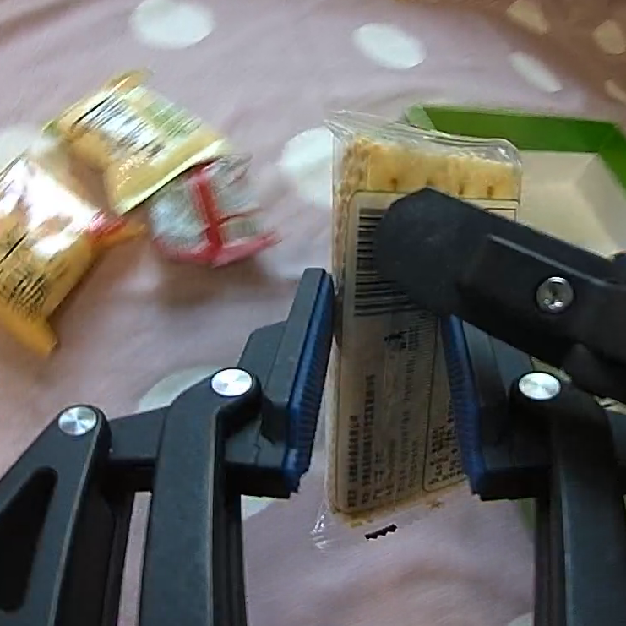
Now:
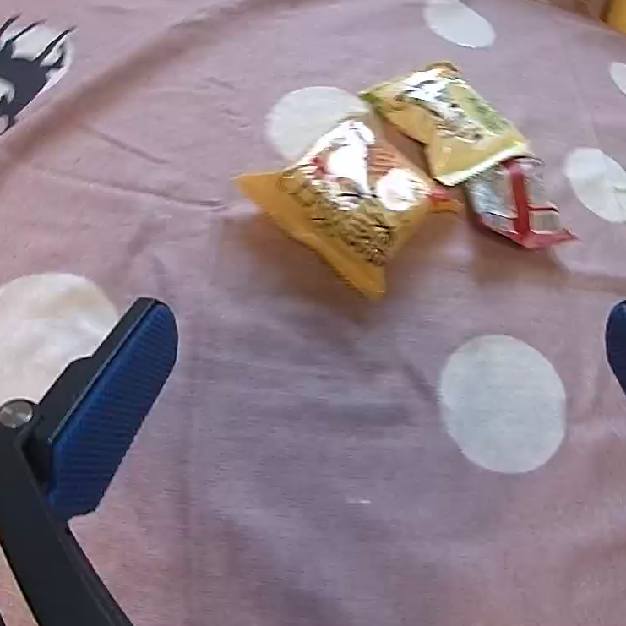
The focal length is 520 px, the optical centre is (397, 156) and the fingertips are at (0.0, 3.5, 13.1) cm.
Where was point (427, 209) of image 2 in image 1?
[90, 247]
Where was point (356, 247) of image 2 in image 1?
[12, 305]
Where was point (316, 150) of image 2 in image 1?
out of view
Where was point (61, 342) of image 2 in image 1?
out of view
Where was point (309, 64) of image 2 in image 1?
[2, 107]
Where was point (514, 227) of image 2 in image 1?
[203, 243]
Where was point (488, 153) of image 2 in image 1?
[170, 165]
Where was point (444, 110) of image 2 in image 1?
[117, 129]
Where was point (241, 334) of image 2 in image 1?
out of view
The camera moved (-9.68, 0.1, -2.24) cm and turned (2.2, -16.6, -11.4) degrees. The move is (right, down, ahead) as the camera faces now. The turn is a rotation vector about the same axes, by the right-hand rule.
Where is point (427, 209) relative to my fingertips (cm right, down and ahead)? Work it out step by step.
Match in image 1: (90, 247)
Lens distortion: too large to triangulate
Depth by eye: about 25.3 cm
Right of the camera = (x - centre x) * depth / focal length = (427 - 397) * 25.3 / 520 = 1.5 cm
Down from the camera = (y - centre y) * depth / focal length = (209 - 156) * 25.3 / 520 = 2.6 cm
Offset = (right, down, depth) - fingertips = (1.5, 2.6, 25.3) - (0.0, 3.5, 13.1) = (1.5, -0.9, 12.2) cm
Between the fingers? no
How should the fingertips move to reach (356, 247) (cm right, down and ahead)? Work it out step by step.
Match in image 1: (12, 305)
Lens distortion: too large to triangulate
Depth by eye: about 22.6 cm
Right of the camera = (x - centre x) * depth / focal length = (356 - 397) * 22.6 / 520 = -1.8 cm
Down from the camera = (y - centre y) * depth / focal length = (247 - 156) * 22.6 / 520 = 4.0 cm
Offset = (right, down, depth) - fingertips = (-1.8, 4.0, 22.6) - (0.0, 3.5, 13.1) = (-1.8, 0.5, 9.5) cm
Between the fingers? no
